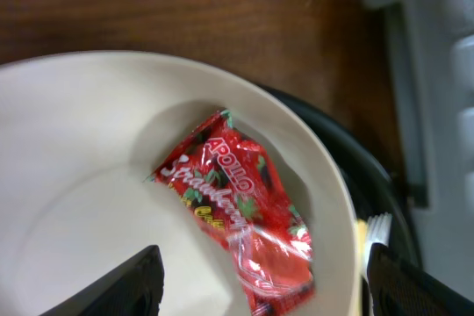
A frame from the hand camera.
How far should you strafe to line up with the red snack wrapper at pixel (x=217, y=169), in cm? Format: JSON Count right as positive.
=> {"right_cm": -2.4}
